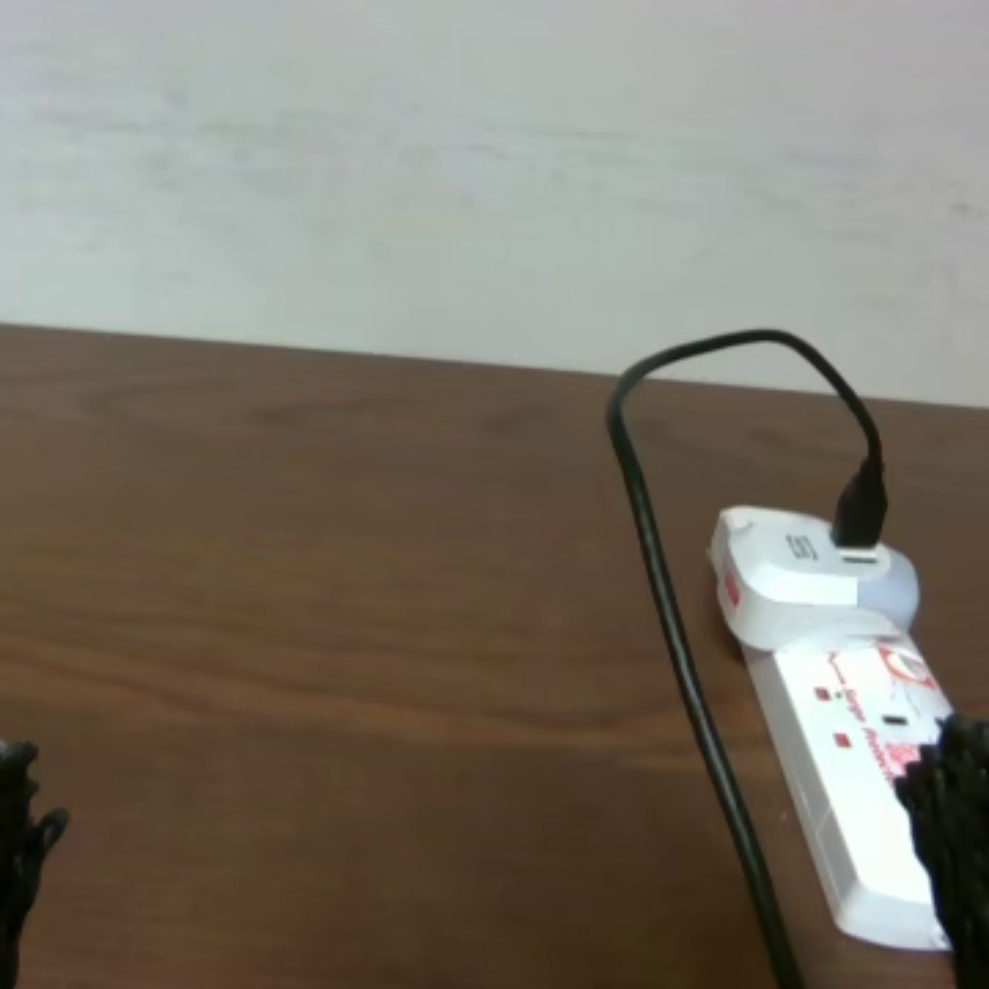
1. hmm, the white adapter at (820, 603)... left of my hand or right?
Right
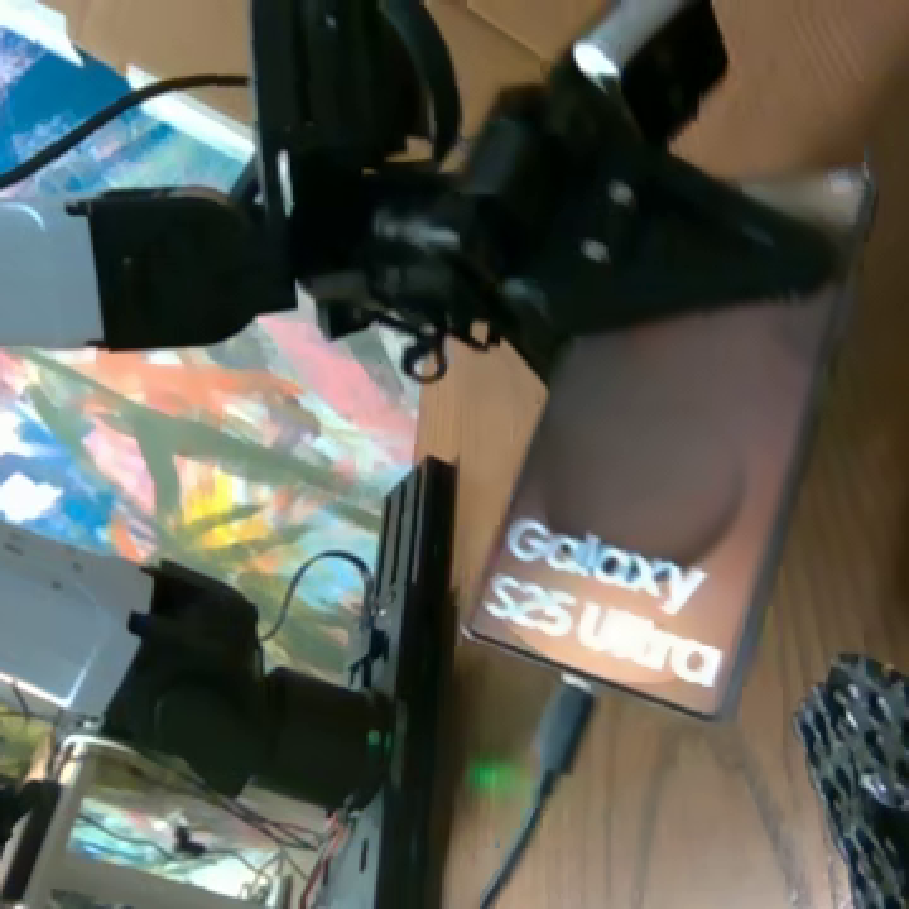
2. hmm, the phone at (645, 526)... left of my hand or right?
Right
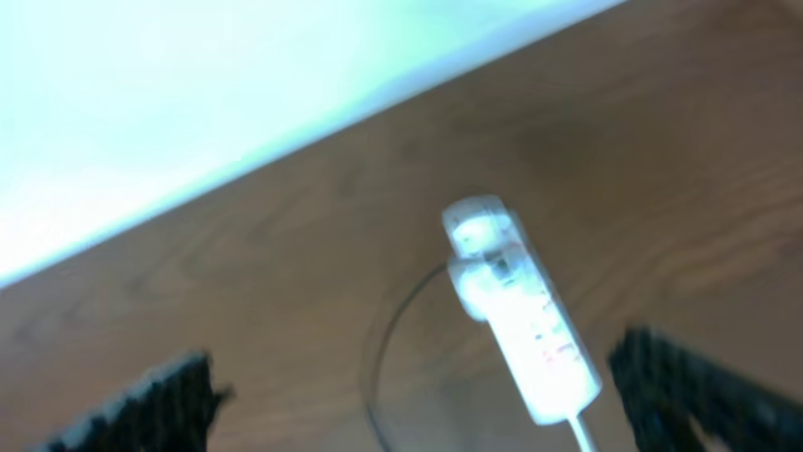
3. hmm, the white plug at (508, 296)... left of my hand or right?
Right
